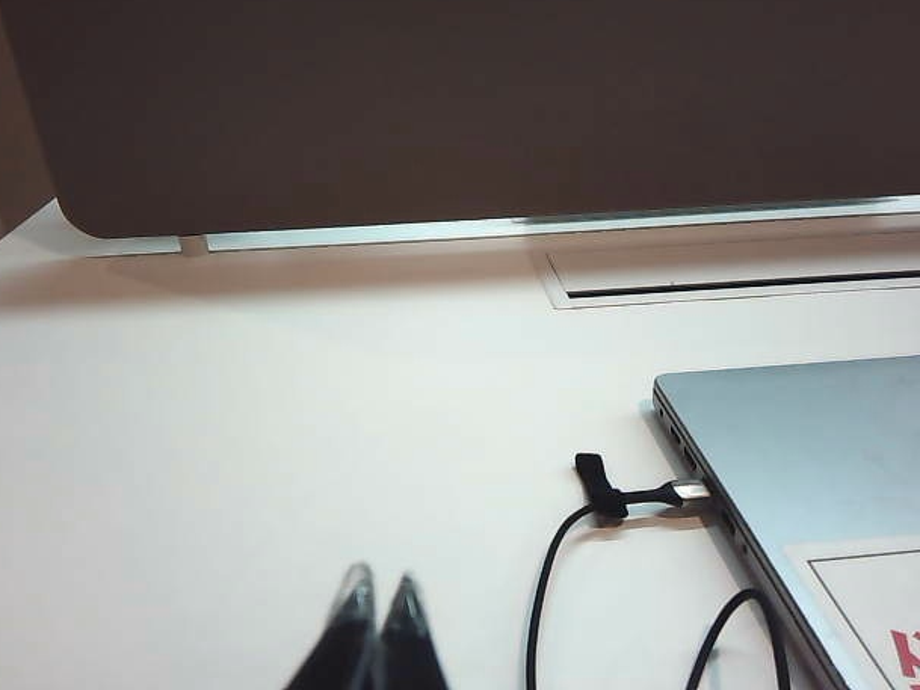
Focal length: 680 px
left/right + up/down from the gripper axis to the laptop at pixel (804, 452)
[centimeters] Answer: 17.6 right; 13.1 down
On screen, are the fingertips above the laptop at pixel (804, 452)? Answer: no
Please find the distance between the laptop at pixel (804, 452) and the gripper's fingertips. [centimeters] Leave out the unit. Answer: 29.5
